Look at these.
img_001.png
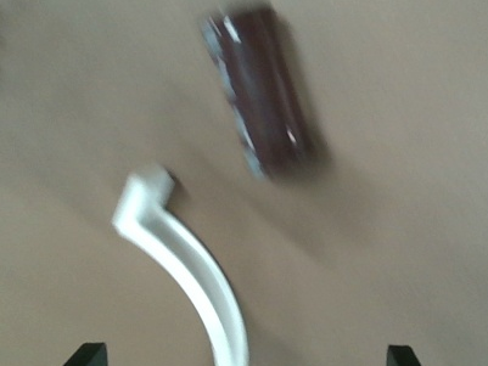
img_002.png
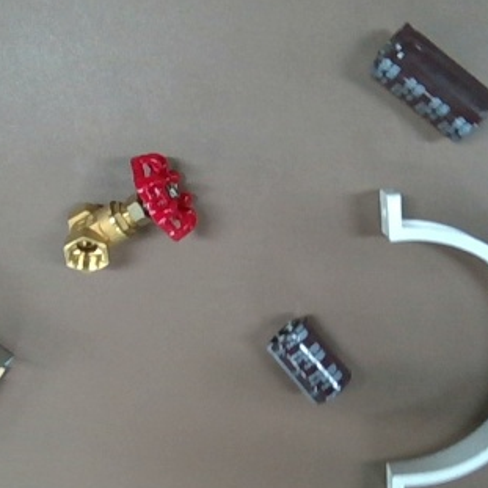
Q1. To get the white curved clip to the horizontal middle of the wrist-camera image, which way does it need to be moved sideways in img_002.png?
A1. left

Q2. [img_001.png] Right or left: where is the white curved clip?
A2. left

